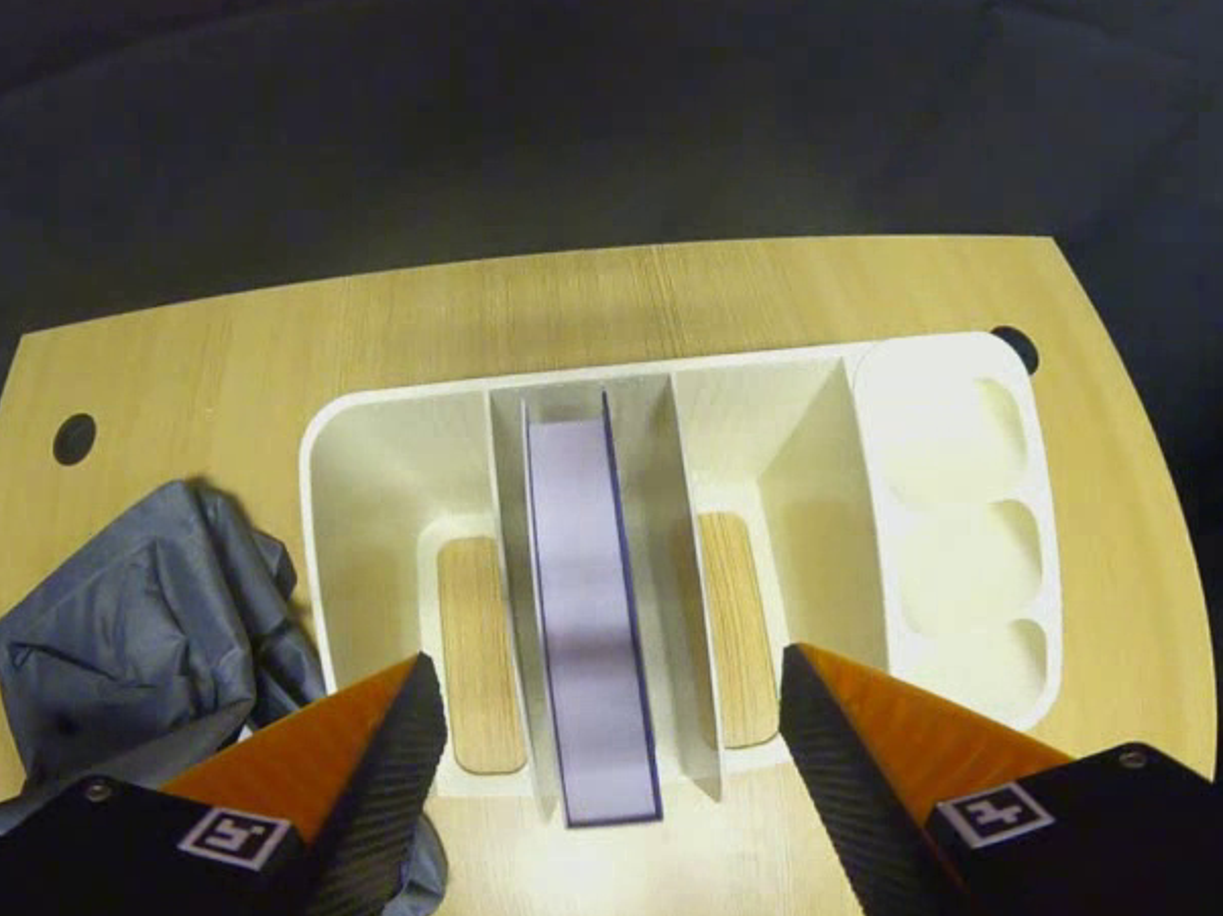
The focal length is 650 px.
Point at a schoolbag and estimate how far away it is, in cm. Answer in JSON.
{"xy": [143, 636], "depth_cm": 33.9}
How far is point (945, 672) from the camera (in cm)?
25.0
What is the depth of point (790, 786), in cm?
34.5
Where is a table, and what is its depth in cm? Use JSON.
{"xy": [580, 306], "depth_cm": 52.5}
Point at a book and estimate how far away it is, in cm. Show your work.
Pixel: (589, 611)
Edge pixels: (535, 619), (636, 605)
Size in pixels = √((636 − 535)² + (619 − 605)²) = 102 px
True size ≈ 3.1 cm
Depth = focal length × true size / size in pixels = 650 × 3.1 / 102 = 19.8 cm
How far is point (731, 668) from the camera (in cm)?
39.9
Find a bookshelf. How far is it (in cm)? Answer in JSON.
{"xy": [377, 442], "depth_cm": 31.3}
